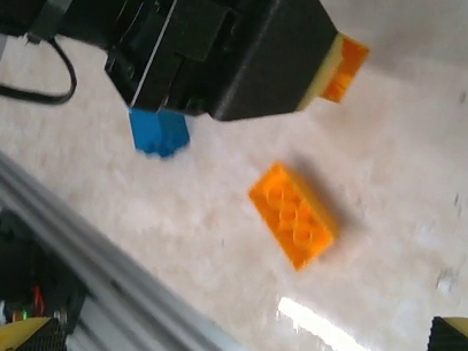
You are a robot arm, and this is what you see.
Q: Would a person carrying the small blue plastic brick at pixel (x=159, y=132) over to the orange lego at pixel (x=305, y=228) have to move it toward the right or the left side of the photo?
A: Right.
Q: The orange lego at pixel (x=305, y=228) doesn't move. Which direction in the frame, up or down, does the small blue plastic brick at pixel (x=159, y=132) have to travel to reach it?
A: Down.
